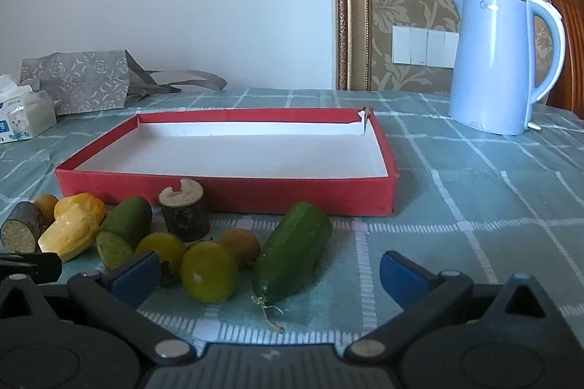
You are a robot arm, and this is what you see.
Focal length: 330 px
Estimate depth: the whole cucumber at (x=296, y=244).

~19.3 centimetres

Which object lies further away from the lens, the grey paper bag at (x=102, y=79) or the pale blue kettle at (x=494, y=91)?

the grey paper bag

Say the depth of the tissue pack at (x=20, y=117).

~47.4 centimetres

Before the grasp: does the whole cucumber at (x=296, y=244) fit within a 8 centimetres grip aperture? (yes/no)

yes

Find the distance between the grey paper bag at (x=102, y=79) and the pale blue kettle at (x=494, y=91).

~70.4 centimetres

